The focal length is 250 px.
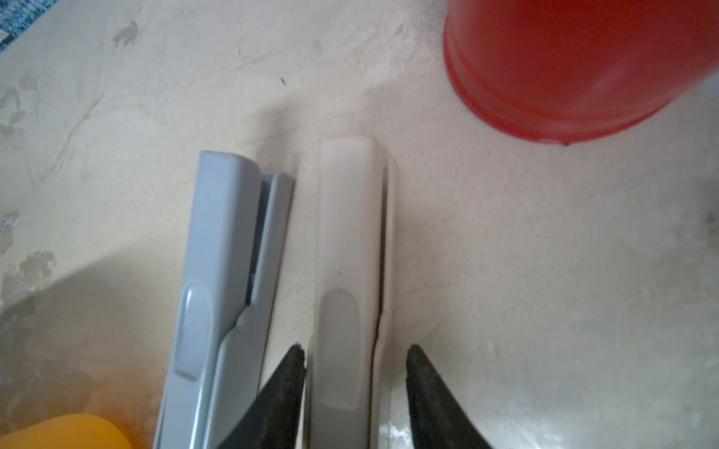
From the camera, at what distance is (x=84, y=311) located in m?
0.160

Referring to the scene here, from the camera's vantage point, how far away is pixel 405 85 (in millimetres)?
118

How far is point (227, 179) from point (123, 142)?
126mm

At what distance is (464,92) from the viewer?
10.6cm

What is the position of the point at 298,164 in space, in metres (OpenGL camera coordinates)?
(-0.029, 0.028, -0.129)

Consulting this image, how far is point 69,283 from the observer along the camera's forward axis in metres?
0.166

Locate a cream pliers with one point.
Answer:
[346, 233]

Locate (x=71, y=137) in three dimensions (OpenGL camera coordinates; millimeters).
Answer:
(-200, 56, -177)

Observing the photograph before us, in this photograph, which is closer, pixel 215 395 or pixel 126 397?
pixel 215 395

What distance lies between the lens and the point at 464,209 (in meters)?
0.107

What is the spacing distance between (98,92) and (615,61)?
0.271m

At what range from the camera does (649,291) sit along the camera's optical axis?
0.089 meters

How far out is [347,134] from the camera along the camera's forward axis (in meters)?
0.123

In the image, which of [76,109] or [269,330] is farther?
[76,109]

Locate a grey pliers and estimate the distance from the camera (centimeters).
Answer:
(222,272), 9.7 centimeters

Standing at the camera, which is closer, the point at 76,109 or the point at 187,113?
the point at 187,113

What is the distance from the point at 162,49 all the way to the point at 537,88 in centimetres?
20.9

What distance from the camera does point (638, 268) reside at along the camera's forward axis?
0.090 meters

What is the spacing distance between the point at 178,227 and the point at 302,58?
0.370ft
